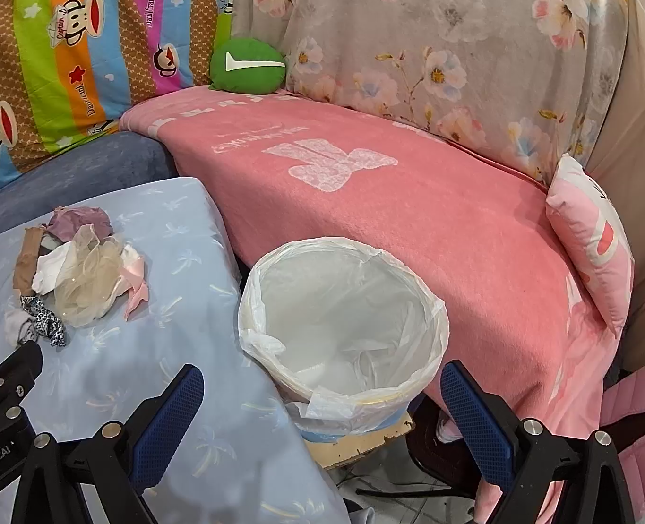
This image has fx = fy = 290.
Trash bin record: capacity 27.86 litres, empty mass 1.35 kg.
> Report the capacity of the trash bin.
27.86 litres
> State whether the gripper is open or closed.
The gripper is open.
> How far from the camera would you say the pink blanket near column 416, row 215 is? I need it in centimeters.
48.1 cm, roughly.
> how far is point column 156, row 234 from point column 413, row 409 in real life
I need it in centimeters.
Roughly 57.7 cm.
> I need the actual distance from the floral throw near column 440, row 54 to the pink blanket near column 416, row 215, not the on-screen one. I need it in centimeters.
Straight line: 67.0 cm.
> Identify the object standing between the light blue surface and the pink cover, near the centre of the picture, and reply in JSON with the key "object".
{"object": "trash bin with a white plastic liner"}
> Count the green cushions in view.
One green cushion
